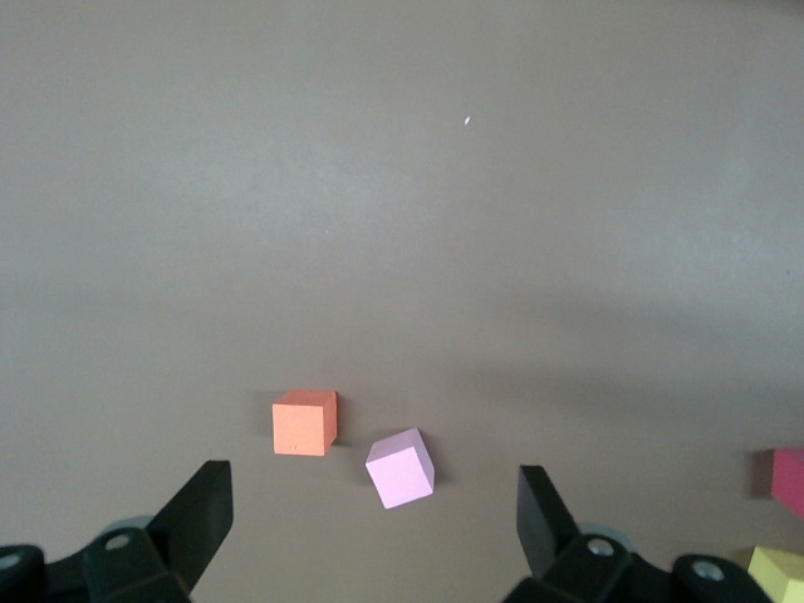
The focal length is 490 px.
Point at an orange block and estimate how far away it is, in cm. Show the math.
Pixel: (305, 413)
Endpoints: (304, 391), (304, 455)
Size in pixels = 455 − 391 = 64 px
True size ≈ 7.6 cm
Distance = focal length × true size / size in pixels = 490 × 7.6 / 64 = 58.2 cm
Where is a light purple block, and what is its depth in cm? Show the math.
Pixel: (397, 464)
Endpoints: (388, 437), (413, 500)
Size in pixels = √((413 − 388)² + (500 − 437)²) = 68 px
True size ≈ 7.9 cm
Distance = focal length × true size / size in pixels = 490 × 7.9 / 68 = 56.9 cm
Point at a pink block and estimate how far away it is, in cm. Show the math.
Pixel: (785, 467)
Endpoints: (787, 449), (787, 505)
Size in pixels = 505 − 449 = 56 px
True size ≈ 6.2 cm
Distance = focal length × true size / size in pixels = 490 × 6.2 / 56 = 54.2 cm
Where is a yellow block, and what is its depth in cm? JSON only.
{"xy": [776, 570], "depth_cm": 55.2}
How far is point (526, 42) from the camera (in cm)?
54.0
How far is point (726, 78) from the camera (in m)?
0.527
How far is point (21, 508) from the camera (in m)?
0.677
